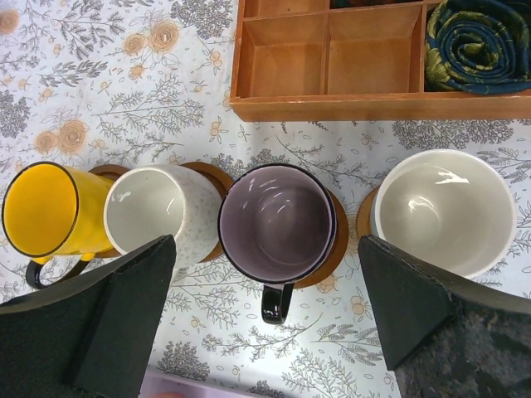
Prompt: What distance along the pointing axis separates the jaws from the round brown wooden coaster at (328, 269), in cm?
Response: I'd say 6.9 cm.

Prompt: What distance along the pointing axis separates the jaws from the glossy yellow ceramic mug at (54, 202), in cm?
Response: I'd say 13.8 cm.

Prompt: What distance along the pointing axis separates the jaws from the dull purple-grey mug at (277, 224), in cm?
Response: I'd say 11.0 cm.

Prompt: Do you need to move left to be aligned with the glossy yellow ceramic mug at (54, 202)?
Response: yes

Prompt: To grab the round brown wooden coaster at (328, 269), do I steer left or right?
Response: Should be right.

